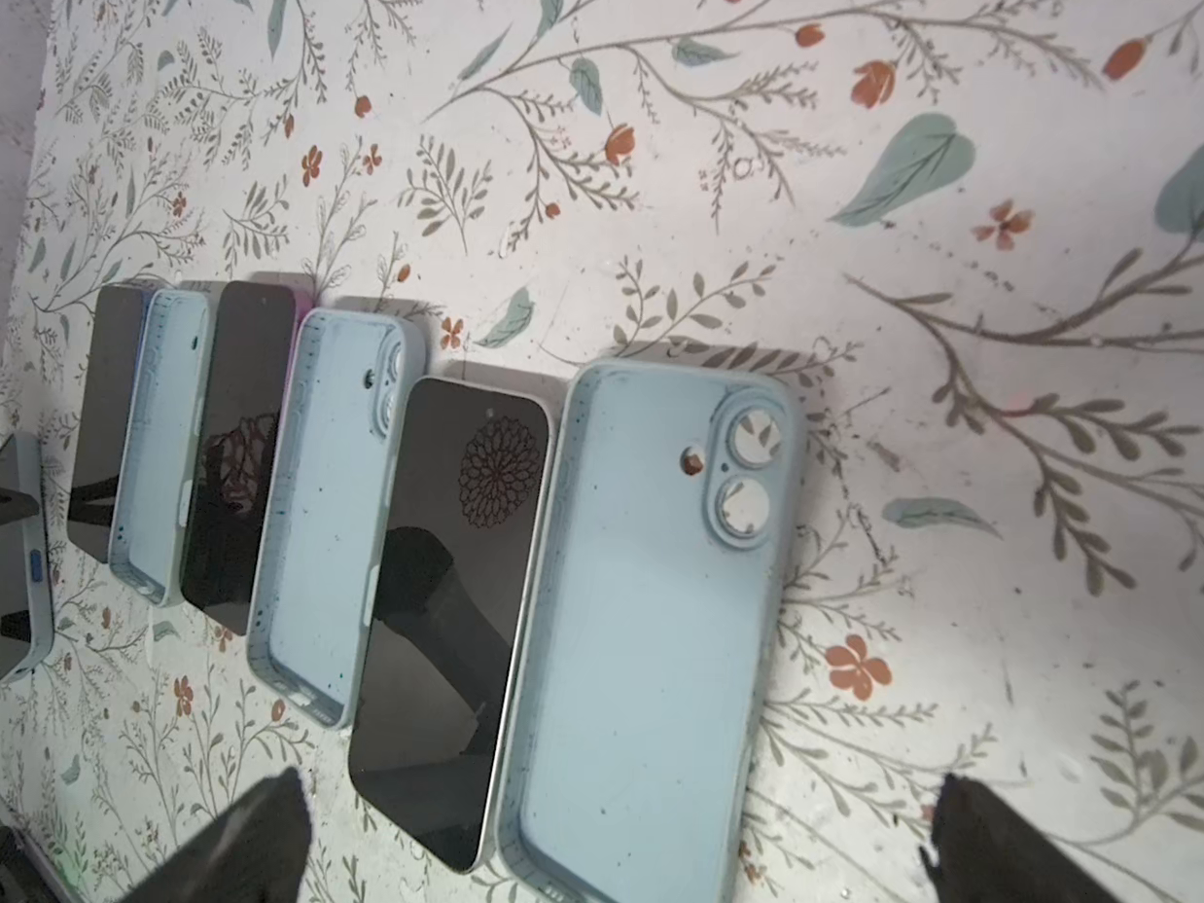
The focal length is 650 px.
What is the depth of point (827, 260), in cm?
17.1
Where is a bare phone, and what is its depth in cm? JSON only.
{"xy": [257, 309], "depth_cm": 29.7}
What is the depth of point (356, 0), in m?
0.295
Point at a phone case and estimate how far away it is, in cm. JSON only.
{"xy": [179, 322], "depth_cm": 35.1}
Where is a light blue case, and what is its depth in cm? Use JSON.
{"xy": [659, 590], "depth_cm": 18.7}
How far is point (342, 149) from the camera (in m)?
0.290
